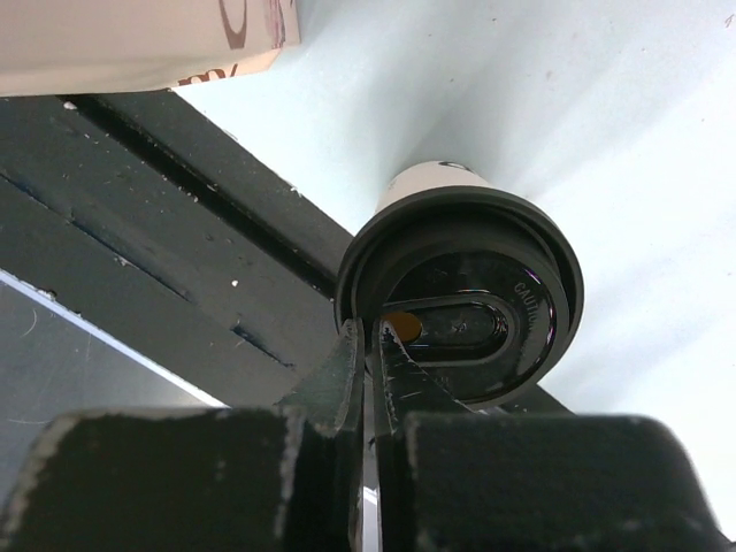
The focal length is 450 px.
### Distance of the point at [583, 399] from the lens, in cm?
32.8 cm.

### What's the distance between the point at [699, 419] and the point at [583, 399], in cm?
9.3 cm.

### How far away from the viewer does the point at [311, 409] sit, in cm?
7.7 cm.

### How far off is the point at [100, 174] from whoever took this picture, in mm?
253 mm.

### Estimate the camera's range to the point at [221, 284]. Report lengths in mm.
283 mm.

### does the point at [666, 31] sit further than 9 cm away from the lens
Yes.

